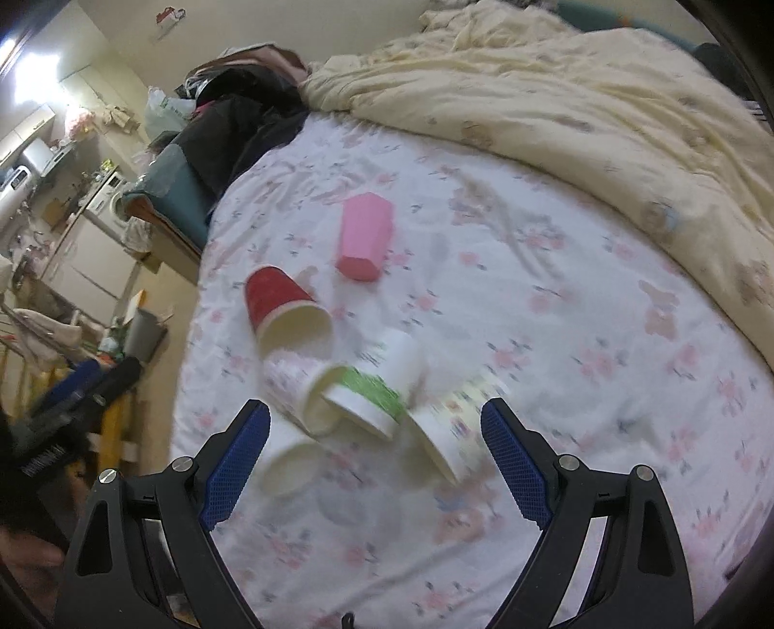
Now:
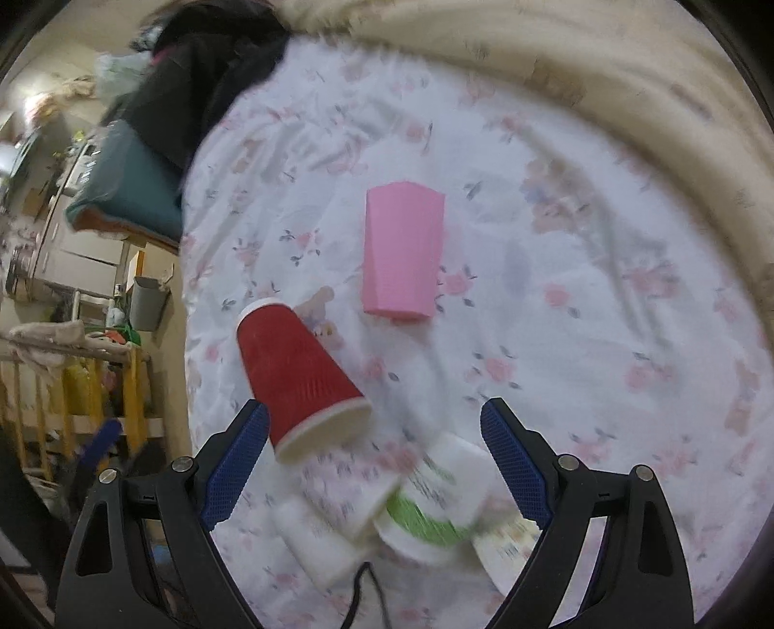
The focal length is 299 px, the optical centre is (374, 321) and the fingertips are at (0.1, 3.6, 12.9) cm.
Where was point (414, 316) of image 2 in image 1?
[369, 275]
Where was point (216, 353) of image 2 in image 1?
[219, 317]
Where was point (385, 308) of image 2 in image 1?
[348, 264]
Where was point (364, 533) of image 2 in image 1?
[313, 408]
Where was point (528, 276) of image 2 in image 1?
[448, 249]
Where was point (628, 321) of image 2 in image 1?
[526, 268]
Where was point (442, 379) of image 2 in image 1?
[385, 312]
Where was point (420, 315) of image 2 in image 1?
[372, 275]
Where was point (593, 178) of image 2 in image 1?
[496, 187]
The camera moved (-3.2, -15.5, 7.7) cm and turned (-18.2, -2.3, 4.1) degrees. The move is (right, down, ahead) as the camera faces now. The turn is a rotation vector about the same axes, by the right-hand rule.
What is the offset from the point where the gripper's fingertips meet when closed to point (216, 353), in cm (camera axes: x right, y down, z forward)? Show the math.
Same point in image 1: (219, 317)
Lens distortion: significant, but it mostly cancels in the depth
With the camera's turn undone = (219, 317) rotated by (18.2, 2.3, -4.1) degrees = (223, 231)
Disparity in y = 231 - 353 = -122 px
Pixels from centre = 231 - 321 = -90 px
Depth = (focal length * move down - pixels from centre * move ahead) / disparity = (299 * (-15.5) - (-90) * 7.7) / (-122) = (-4634.5 - (-693)) / (-122) = -3941.5 / (-122) = 32.3 cm
Right of the camera ~ -19.2 cm
Down from the camera ~ 3.9 cm
From the fingertips = (right, down, depth) - fingertips = (-19.2, 3.9, 32.3) - (0.1, 3.6, 12.9) = (-19.3, 0.3, 19.4) cm
Is that point where the fingertips would close? no
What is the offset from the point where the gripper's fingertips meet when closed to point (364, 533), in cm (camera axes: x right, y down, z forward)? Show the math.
Same point in image 1: (313, 408)
Lens distortion: too large to triangulate
Depth by eye ~ 17.6 cm
Right of the camera ~ -0.7 cm
Down from the camera ~ 15.3 cm
From the fingertips = (right, down, depth) - fingertips = (-0.7, 15.3, 17.6) - (0.1, 3.6, 12.9) = (-0.8, 11.7, 4.7) cm
Is that point where the fingertips would close? no
